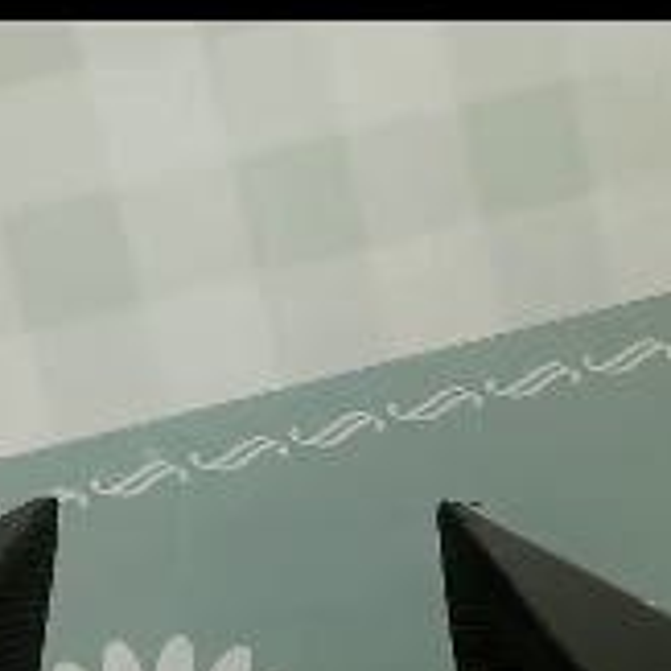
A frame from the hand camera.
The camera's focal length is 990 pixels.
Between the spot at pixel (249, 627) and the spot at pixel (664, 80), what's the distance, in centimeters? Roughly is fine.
about 23 cm
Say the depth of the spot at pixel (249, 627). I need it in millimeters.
about 338 mm
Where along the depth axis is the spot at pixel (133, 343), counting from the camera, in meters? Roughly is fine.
about 0.33 m
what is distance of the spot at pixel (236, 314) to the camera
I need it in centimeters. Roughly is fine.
about 33 cm
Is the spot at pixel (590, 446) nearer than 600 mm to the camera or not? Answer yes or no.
yes
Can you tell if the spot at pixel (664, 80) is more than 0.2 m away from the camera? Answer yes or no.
yes
